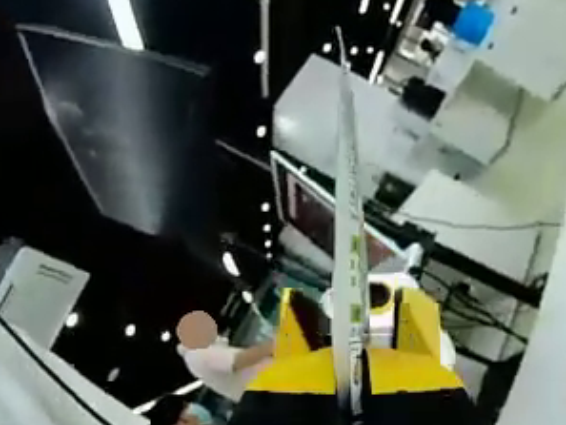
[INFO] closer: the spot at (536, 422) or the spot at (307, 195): The spot at (536, 422)
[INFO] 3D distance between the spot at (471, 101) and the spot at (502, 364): 8.5 ft
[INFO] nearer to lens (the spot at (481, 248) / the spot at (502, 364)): The spot at (502, 364)
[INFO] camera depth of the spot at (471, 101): 10.8 ft
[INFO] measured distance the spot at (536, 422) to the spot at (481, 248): 5.7 ft
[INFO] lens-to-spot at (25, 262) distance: 6.7 ft
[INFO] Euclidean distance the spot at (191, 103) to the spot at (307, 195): 0.7 ft
